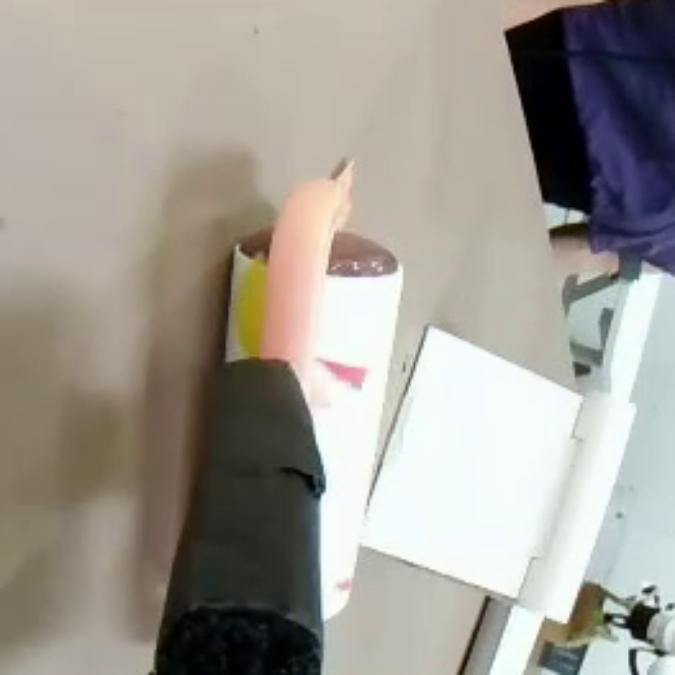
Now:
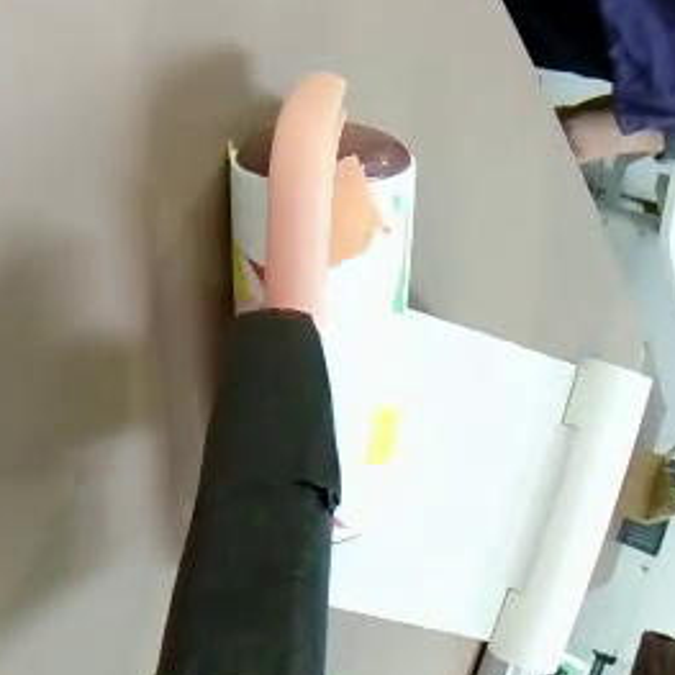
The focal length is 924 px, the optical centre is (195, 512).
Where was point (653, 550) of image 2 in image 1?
[572, 674]
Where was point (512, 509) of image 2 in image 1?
[537, 491]
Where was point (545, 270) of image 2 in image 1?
[532, 353]
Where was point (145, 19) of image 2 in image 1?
[376, 105]
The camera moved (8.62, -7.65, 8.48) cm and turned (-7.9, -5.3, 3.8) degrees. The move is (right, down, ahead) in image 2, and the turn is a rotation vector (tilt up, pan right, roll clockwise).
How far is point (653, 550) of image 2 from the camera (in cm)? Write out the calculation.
Same point in image 1: (572, 674)
Lens distortion: too large to triangulate
Depth by eye: about 307.9 cm
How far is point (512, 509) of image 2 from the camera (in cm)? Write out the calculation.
Same point in image 1: (537, 491)
Lens distortion: too large to triangulate
Depth by eye: about 30.7 cm
